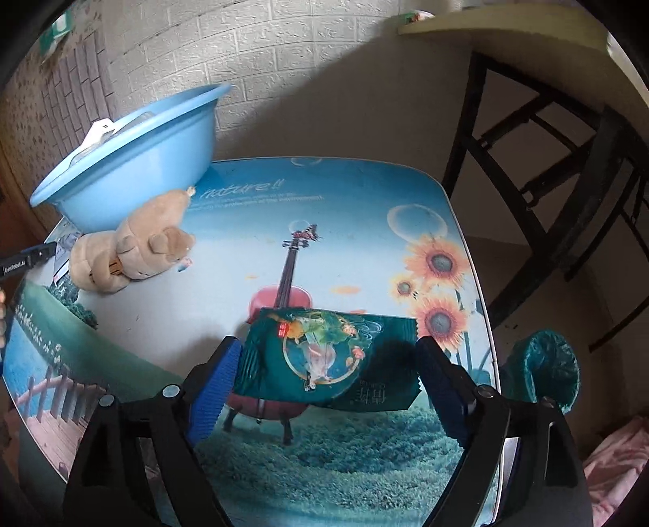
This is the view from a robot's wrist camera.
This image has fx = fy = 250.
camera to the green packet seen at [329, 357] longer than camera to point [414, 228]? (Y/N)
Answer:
N
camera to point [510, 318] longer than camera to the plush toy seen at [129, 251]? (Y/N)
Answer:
Y
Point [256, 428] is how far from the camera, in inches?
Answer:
Approximately 3.6 inches.
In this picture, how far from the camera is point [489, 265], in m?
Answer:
About 0.758 meters.
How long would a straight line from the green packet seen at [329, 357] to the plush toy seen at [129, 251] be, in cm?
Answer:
Best guess: 13.1 centimeters.
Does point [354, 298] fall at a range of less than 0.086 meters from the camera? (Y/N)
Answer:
N
